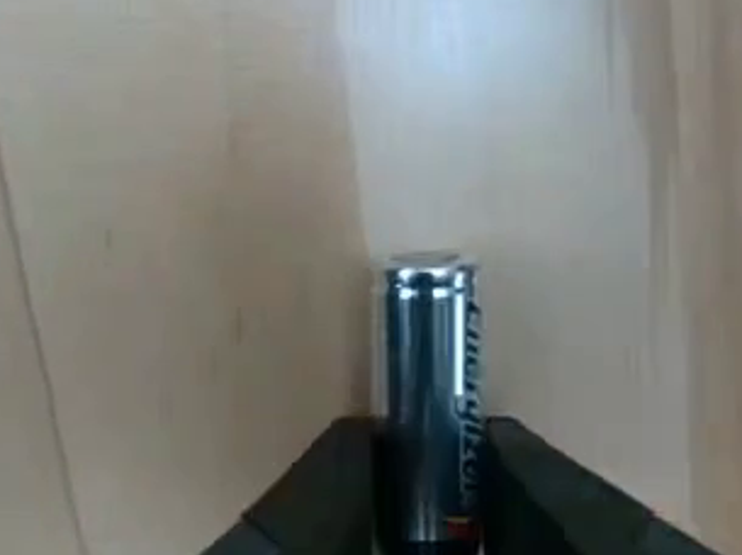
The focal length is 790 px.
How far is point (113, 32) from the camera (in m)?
0.088
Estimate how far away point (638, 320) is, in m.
0.103
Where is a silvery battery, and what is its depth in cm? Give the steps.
Pixel: (426, 405)
Edges: (386, 444), (483, 448)
Apparent size = √((483 - 386)² + (448 - 444)²) = 97 px
Real size ≈ 1.1 cm
Depth = focal length × real size / apparent size = 790 × 1.1 / 97 = 9.0 cm
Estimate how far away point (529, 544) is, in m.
0.081
